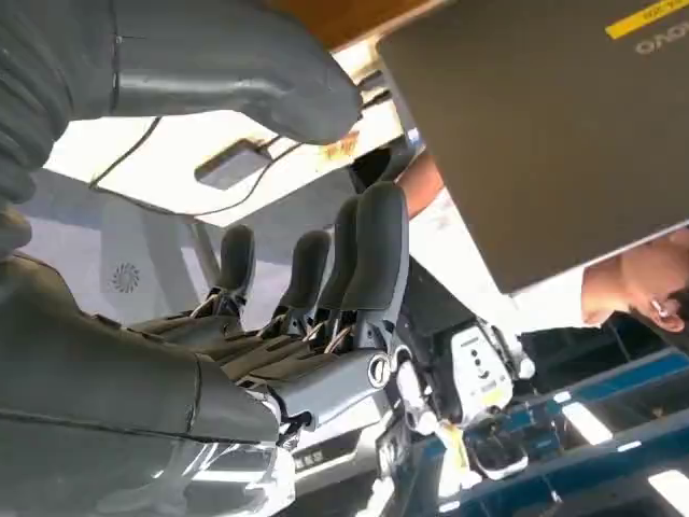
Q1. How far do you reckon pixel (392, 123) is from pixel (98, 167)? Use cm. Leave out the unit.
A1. 38.3

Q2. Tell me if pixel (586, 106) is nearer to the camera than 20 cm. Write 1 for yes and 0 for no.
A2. 0

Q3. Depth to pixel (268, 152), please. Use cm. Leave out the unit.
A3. 56.9

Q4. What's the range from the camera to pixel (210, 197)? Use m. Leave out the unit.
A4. 0.627

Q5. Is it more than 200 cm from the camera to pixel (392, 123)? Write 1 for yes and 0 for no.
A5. 0

